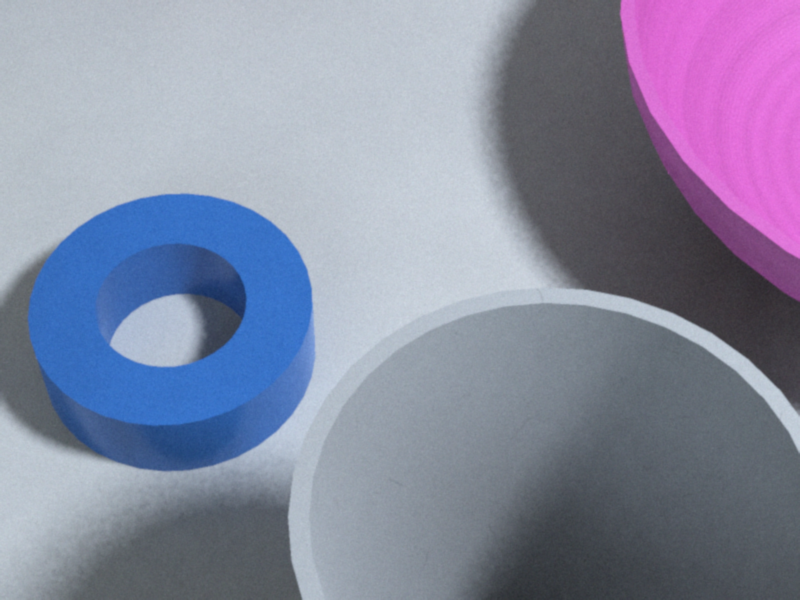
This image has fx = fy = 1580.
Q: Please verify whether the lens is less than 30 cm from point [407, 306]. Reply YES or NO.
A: NO
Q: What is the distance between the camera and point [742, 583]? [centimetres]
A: 25.7
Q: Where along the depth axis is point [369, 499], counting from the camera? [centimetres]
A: 26.1
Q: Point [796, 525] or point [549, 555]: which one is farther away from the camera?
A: point [549, 555]
